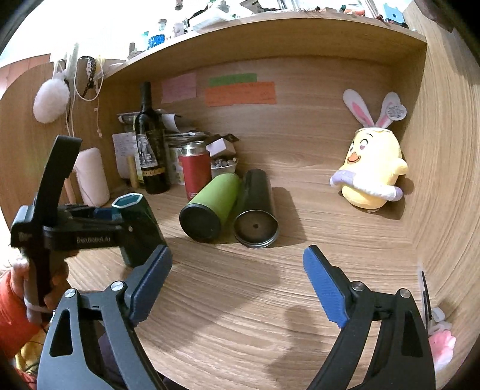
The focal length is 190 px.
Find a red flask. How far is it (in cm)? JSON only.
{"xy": [194, 159], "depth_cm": 35.4}
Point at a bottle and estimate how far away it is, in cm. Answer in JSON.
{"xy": [149, 125], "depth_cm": 39.2}
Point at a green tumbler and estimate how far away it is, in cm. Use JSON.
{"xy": [204, 217], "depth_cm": 25.8}
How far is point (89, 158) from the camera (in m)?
0.342
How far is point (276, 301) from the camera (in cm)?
17.6
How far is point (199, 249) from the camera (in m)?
0.265
